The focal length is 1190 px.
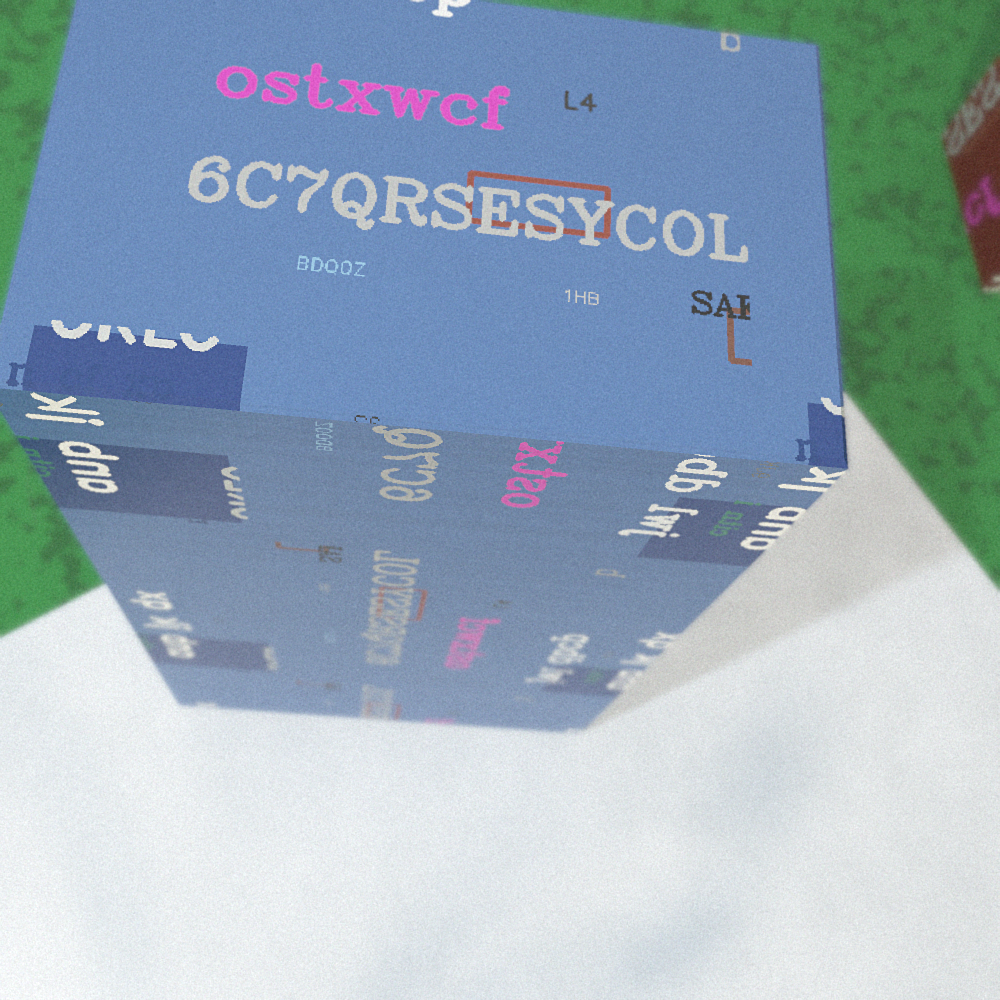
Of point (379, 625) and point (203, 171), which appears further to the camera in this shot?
point (379, 625)

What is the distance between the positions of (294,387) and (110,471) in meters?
0.031

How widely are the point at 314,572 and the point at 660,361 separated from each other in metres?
0.068

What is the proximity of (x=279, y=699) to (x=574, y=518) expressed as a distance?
0.429ft

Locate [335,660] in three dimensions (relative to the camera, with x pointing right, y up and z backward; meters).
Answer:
(-0.031, -0.031, -0.226)

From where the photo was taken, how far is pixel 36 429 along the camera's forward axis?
0.133 meters

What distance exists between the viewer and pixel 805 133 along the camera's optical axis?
149 millimetres

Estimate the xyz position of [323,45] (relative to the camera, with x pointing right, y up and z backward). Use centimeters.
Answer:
(-2.1, 5.5, -14.5)

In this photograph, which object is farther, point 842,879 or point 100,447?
point 842,879

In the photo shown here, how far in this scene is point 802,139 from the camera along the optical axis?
148 mm

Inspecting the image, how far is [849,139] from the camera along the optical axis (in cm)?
36.1

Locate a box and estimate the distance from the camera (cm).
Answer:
(423, 343), 13.1 cm

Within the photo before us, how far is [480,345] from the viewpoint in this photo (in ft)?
0.433

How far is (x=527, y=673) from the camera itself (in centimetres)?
22.8

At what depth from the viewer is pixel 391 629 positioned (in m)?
0.204

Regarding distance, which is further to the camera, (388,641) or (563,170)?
(388,641)

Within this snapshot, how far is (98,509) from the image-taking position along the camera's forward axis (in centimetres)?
15.6

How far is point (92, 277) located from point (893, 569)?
0.773 feet
